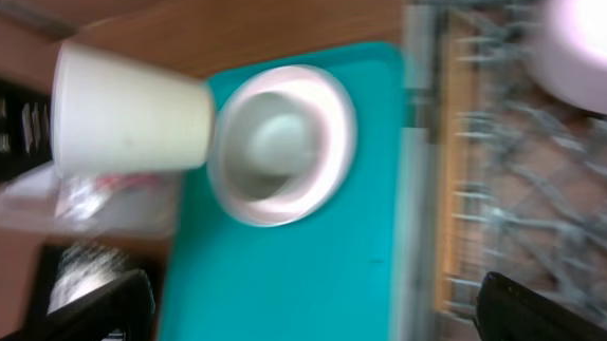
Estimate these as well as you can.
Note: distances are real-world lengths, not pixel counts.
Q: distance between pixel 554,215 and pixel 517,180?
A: 0.037 m.
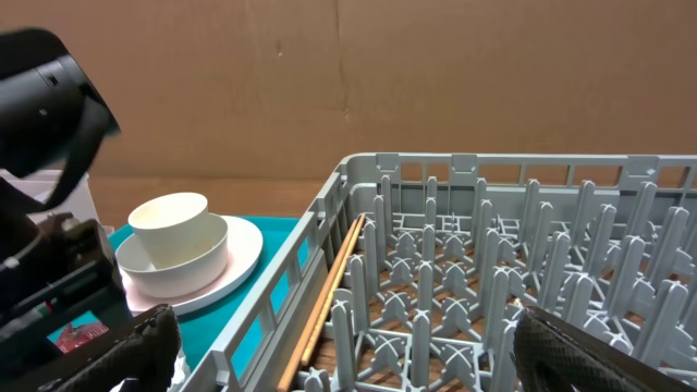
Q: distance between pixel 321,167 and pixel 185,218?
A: 0.325 m.
